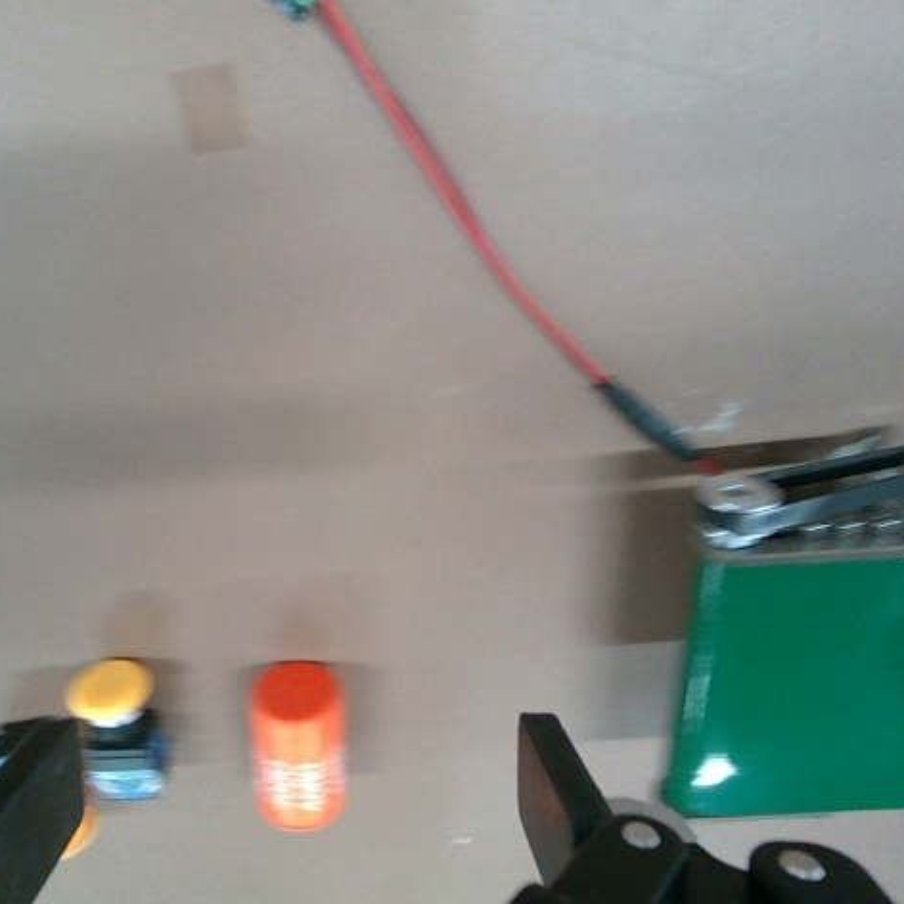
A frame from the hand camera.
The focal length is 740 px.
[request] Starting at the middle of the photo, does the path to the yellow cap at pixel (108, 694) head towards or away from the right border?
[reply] away from
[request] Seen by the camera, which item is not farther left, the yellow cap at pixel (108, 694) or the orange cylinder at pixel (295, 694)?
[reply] the orange cylinder
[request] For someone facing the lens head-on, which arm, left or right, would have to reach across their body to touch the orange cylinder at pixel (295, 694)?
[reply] left
